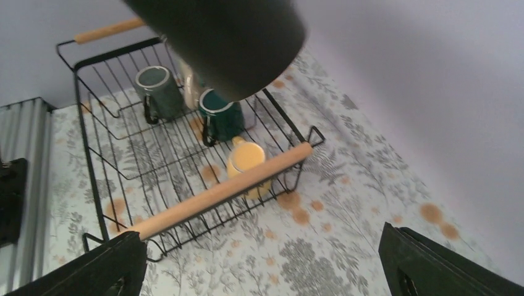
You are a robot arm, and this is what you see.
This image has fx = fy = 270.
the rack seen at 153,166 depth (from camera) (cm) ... 57.2
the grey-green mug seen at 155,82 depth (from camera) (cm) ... 57.8
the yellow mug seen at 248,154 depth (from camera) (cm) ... 42.2
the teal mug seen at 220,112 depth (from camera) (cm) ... 51.2
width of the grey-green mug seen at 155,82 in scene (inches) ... 3.2
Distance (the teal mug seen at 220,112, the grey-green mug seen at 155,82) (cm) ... 18.3
